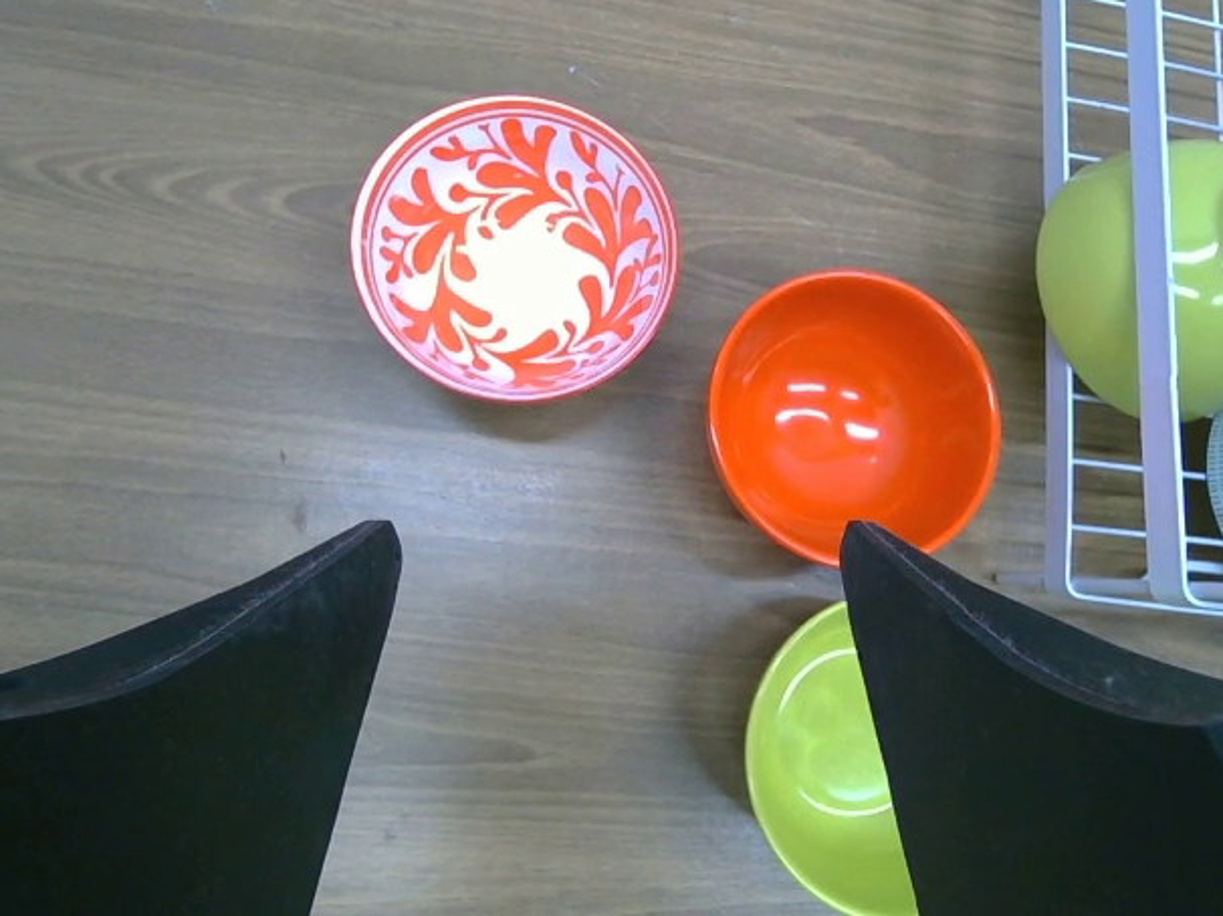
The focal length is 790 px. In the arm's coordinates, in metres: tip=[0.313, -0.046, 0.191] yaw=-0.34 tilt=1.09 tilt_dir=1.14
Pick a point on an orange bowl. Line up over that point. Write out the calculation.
Orange bowl: at (854, 406)
Going straight down, the gripper lands at: (565, 576)
Gap right in the picture ≈ 0.113 m
Gap up in the picture ≈ 0.067 m
Picture right, in the arm's axes = (cos(yaw), sin(yaw)) = (cos(-0.34), sin(-0.34)) = (0.943, -0.333)
Picture up, in the arm's axes = (-sin(yaw), cos(yaw)) = (0.333, 0.943)
Move = gap right × picture right + gap up × picture up = 0.113 × (0.943, -0.333) + 0.067 × (0.333, 0.943) = (0.129, 0.026) m
Target = tip + move = (0.313, -0.046) + (0.129, 0.026) = (0.442, -0.020) m
Length of the move = √(0.129² + 0.026²) = 0.132 m
Lined up before the move (within 0.02 m)? 0.132 ≥ 0.02, so no
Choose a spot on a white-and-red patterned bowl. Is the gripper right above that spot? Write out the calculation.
White-and-red patterned bowl: at (513, 235)
Going straight down, the gripper lands at: (565, 576)
Gap right in the picture ≈ -0.025 m
Gap up in the picture ≈ 0.136 m
Picture right, in the arm's axes = (cos(yaw), sin(yaw)) = (cos(-0.34), sin(-0.34)) = (0.943, -0.333)
Picture up, in the arm's axes = (-sin(yaw), cos(yaw)) = (0.333, 0.943)
Move = gap right × picture right + gap up × picture up = -0.025 × (0.943, -0.333) + 0.136 × (0.333, 0.943) = (0.022, 0.137) m
Target = tip + move = (0.313, -0.046) + (0.022, 0.137) = (0.335, 0.091) m
Length of the move = √(0.022² + 0.137²) = 0.139 m
Lined up (within 0.02 m)? 0.139 ≥ 0.02, so no
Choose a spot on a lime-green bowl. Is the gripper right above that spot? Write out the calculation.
Lime-green bowl: at (814, 763)
Going straight down, the gripper lands at: (565, 576)
Gap right in the picture ≈ 0.099 m
Gap up in the picture ≈ -0.074 m
Picture right, in the arm's axes = (cos(yaw), sin(yaw)) = (cos(-0.34), sin(-0.34)) = (0.943, -0.333)
Picture up, in the arm's axes = (-sin(yaw), cos(yaw)) = (0.333, 0.943)
Move = gap right × picture right + gap up × picture up = 0.099 × (0.943, -0.333) + (-0.074) × (0.333, 0.943) = (0.069, -0.103) m
Target = tip + move = (0.313, -0.046) + (0.069, -0.103) = (0.382, -0.149) m
Length of the move = √(0.069² + (-0.103)²) = 0.124 m
Lined up (within 0.02 m)? 0.124 ≥ 0.02, so no
